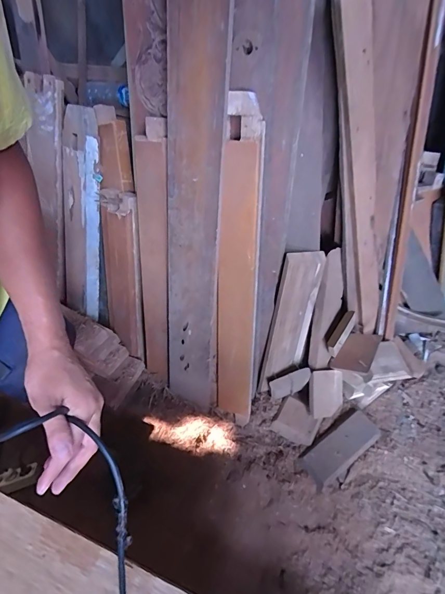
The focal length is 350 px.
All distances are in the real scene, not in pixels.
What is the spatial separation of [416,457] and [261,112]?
3.495ft

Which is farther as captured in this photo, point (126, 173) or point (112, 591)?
point (126, 173)

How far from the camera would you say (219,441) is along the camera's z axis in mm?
1106

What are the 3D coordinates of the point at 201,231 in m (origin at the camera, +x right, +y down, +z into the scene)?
(-0.053, -0.165, 0.873)

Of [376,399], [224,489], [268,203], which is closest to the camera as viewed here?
[268,203]

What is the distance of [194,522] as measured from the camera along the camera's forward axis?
3.334ft

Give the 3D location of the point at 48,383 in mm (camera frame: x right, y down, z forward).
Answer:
(-193, 96, 384)

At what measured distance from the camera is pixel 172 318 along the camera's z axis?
102.1cm

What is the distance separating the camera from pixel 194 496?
1.044m

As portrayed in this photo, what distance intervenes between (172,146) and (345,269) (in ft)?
2.007

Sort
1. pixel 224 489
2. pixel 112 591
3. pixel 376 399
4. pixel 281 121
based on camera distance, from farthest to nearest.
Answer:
pixel 376 399
pixel 224 489
pixel 281 121
pixel 112 591

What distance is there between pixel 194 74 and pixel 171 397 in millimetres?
910

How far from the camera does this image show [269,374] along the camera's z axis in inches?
44.14

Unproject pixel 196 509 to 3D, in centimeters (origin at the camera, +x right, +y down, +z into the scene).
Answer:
(-7.6, 63.0, 103.0)

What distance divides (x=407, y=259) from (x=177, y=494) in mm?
987

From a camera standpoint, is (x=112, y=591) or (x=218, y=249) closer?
(x=112, y=591)

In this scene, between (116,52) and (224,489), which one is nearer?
(224,489)

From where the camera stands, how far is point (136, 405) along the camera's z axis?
3.889ft

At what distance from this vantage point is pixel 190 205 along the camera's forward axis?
85.9 cm

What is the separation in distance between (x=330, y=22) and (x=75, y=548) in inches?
39.46

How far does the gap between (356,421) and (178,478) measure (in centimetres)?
58.7

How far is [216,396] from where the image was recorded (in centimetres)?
113.4

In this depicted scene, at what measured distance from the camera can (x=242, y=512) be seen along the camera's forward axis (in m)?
1.018
